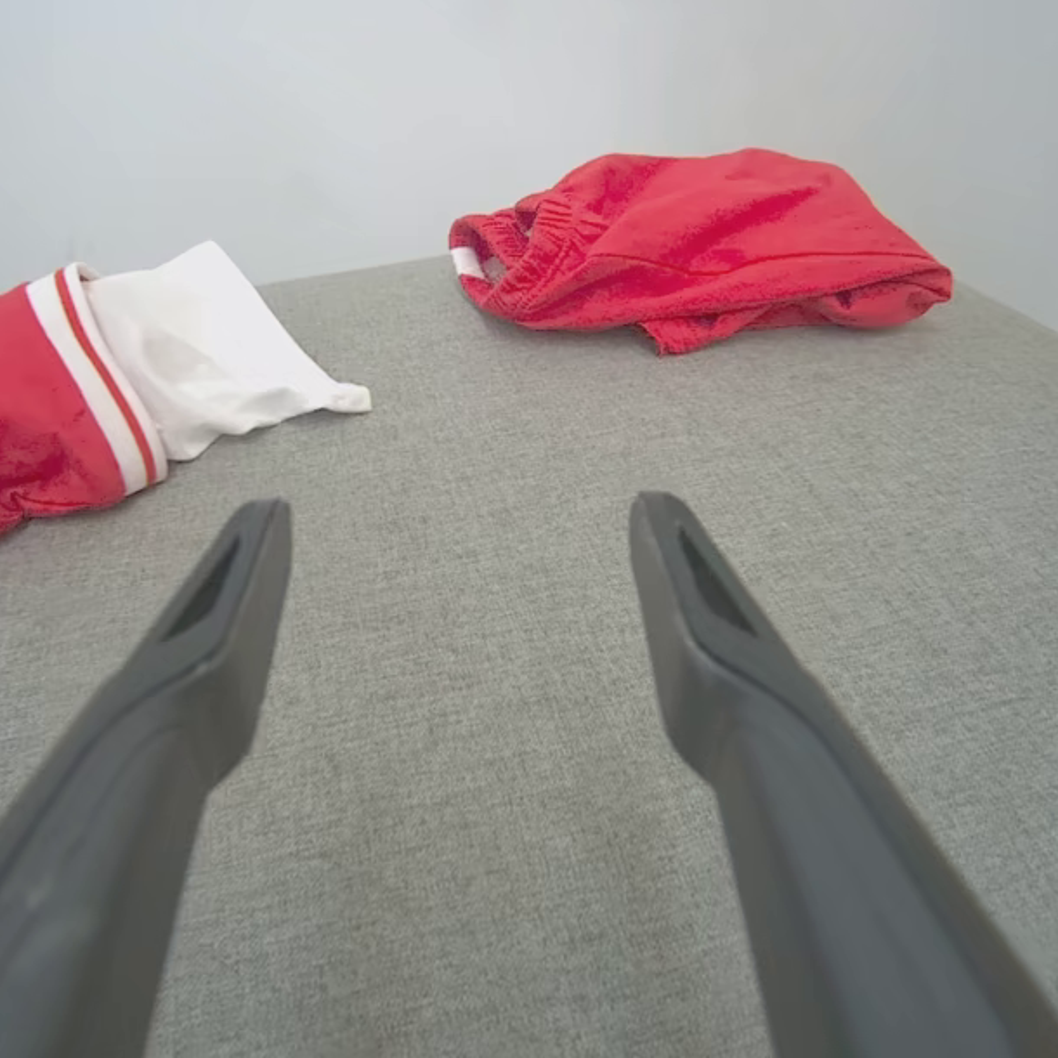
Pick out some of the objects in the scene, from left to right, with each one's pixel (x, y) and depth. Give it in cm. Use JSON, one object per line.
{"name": "white cloth", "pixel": [200, 347], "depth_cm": 32.1}
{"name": "folded red pants", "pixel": [691, 252], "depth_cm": 34.7}

